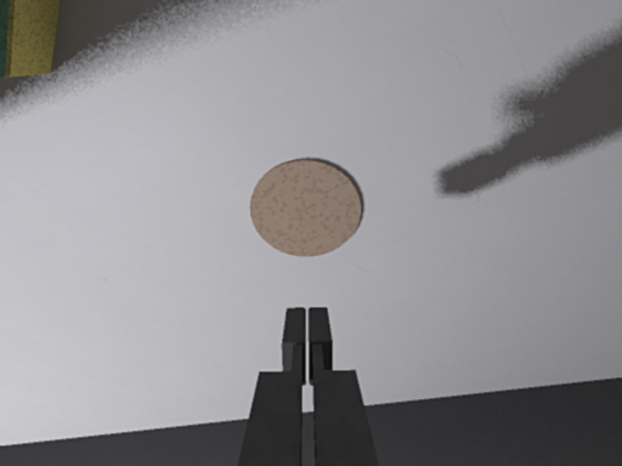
Relative to the camera, the point at (x=294, y=265) sits at a depth of 0.262 m.
The Euclidean distance from the coaster at pixel (x=305, y=208) to the point at (x=524, y=305) measures 0.268 m.
The scene depth at the coaster at pixel (x=305, y=208) is 0.221 m.
The picture puts the point at (x=524, y=305) at a depth of 0.293 m.
